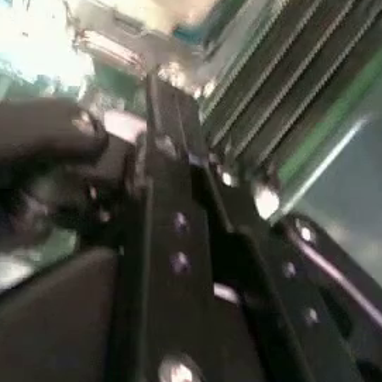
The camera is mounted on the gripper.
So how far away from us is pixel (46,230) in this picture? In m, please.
Its depth is about 0.110 m.
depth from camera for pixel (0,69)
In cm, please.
It's 18.9 cm away.
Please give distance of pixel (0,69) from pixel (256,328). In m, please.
Around 0.138 m.
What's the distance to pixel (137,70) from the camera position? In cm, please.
Maybe 19.1 cm.
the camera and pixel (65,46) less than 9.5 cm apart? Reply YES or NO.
NO
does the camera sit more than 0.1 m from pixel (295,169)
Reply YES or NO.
YES
